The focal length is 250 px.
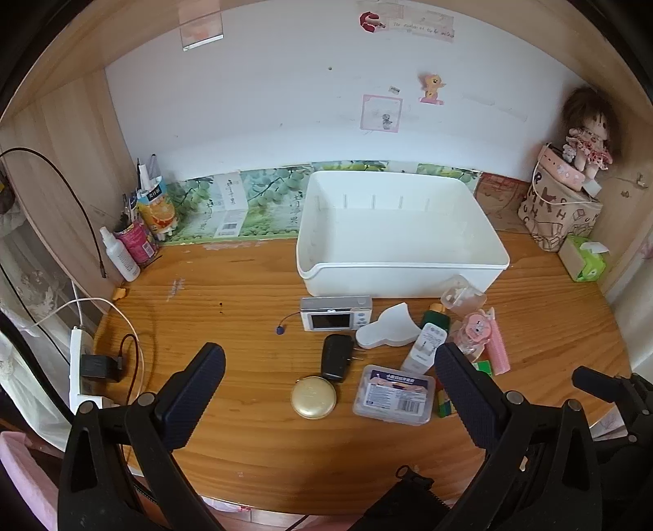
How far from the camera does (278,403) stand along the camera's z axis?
0.277 metres

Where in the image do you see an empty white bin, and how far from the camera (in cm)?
[402, 268], 30.5 cm

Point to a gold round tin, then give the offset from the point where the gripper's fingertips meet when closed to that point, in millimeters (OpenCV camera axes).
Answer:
(313,397), offset (-16, 109, 133)

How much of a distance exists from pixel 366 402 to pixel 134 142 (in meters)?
0.656

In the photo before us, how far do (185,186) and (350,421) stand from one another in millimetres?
563

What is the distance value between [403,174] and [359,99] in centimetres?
16.9

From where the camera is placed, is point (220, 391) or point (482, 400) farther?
point (220, 391)

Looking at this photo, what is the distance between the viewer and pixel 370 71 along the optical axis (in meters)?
0.321

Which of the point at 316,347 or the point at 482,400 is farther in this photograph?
the point at 316,347

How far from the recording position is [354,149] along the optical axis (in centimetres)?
44.0

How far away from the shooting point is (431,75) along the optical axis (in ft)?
1.012

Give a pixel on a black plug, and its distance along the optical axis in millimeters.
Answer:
[337, 358], 291 millimeters

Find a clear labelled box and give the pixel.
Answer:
[394, 395]

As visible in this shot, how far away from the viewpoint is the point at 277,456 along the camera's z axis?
23.3 centimetres

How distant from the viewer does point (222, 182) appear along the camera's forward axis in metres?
0.488

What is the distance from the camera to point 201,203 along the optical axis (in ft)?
1.722

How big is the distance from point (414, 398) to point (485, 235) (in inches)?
11.49

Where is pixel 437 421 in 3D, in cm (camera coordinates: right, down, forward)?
(13.7, 18.4, 25.0)

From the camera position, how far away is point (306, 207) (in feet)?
1.296

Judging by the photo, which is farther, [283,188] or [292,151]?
[283,188]

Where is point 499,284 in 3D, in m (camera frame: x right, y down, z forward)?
(0.312, 0.021, 0.377)
